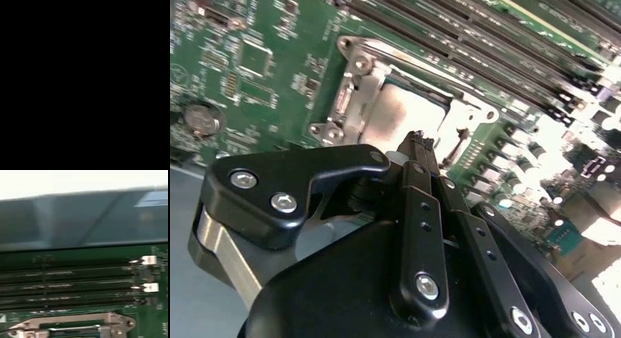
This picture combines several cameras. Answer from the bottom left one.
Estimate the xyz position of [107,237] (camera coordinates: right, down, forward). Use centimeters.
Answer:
(1.6, -1.1, 16.1)

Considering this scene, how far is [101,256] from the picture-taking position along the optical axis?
188 mm

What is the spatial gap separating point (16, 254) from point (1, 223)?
2.83 inches

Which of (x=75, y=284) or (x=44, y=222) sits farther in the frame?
(x=75, y=284)

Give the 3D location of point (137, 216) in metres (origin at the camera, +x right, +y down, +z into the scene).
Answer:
(0.024, -0.017, 0.108)

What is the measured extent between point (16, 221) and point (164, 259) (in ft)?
0.441

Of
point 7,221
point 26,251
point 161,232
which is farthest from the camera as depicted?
point 26,251

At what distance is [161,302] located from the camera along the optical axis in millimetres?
193

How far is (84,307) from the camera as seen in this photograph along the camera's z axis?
181 mm

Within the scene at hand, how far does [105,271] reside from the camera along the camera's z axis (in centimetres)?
18.6

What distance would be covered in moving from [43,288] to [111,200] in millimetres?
114

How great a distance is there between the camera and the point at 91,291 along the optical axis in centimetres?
18.2

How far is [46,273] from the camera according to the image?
18.0 centimetres

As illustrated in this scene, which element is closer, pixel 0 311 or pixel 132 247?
pixel 0 311

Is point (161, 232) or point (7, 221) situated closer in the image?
point (7, 221)

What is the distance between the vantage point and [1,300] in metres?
0.173

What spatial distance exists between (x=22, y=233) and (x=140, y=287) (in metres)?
0.100

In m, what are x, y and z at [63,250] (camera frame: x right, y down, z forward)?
(-0.017, -0.002, 0.185)

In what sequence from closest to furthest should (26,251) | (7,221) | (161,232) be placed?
(7,221), (161,232), (26,251)

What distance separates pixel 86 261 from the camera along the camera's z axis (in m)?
0.186

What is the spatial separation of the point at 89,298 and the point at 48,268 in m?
0.041

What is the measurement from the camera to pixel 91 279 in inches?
7.23

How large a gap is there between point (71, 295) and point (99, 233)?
63mm
